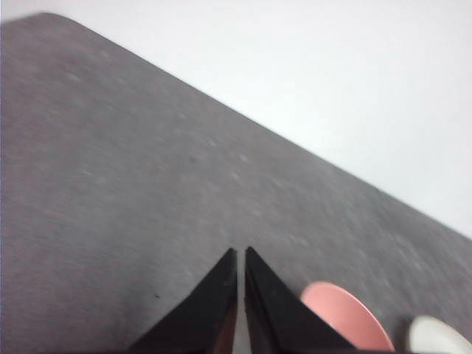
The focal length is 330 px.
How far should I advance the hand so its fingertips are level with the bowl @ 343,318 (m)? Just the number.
0.193

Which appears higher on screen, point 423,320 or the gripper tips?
the gripper tips

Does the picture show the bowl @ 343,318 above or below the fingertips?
below

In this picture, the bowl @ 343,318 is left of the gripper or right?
right

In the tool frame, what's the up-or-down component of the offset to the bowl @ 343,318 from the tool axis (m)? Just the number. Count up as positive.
-0.209

